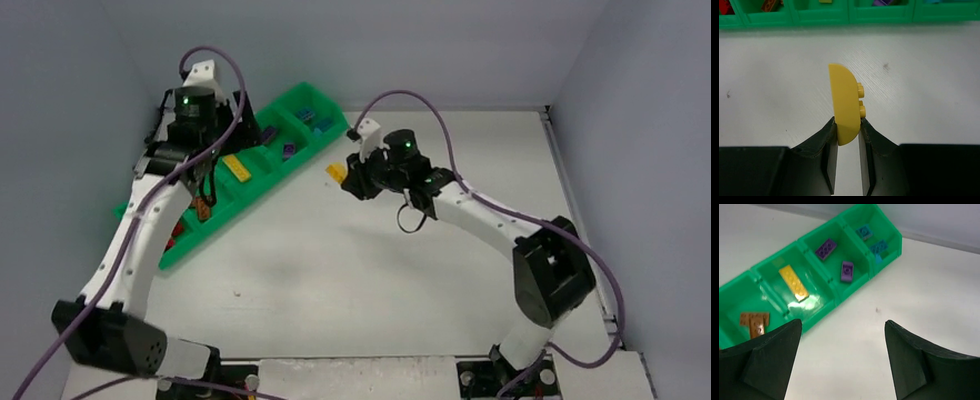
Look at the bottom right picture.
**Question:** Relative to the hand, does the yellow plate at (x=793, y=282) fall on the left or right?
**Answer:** left

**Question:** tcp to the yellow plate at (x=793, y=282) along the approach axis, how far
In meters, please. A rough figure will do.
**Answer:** about 0.22 m

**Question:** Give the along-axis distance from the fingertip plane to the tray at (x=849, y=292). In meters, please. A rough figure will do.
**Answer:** about 0.21 m

